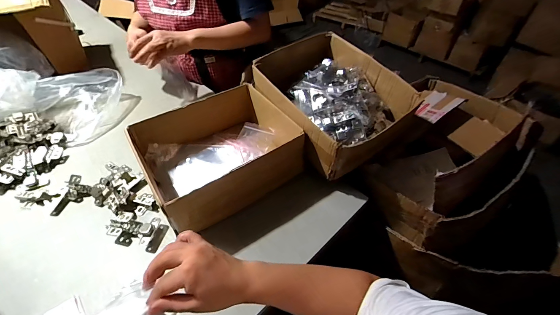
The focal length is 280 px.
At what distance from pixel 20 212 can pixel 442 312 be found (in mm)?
801

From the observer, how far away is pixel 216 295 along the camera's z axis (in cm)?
33.5

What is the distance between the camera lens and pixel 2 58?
30.20 inches

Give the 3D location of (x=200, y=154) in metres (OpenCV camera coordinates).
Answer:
(-0.198, -0.007, 0.698)

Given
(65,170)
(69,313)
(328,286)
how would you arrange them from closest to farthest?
1. (328,286)
2. (69,313)
3. (65,170)

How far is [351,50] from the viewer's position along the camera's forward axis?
28.89 inches

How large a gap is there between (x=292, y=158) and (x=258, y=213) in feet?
0.52

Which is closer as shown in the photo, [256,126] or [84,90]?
[256,126]

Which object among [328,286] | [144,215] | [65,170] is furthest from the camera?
[65,170]

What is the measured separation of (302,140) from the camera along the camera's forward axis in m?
0.61

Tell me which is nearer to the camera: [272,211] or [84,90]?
[272,211]

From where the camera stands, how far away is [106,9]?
162.1 centimetres

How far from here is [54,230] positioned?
1.899 feet

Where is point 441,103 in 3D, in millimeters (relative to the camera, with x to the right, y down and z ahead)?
(527, -177, 918)

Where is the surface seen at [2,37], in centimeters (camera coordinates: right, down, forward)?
(-78.8, -34.1, 80.1)

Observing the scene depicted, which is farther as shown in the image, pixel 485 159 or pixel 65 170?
pixel 65 170

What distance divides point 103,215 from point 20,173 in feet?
0.79

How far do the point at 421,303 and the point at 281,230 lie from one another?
29.8 centimetres

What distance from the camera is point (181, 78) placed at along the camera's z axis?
85.2 centimetres

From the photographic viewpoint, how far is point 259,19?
0.84 meters

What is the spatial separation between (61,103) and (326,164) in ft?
2.69

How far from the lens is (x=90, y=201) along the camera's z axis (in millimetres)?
630

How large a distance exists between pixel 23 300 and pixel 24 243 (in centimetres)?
12.7
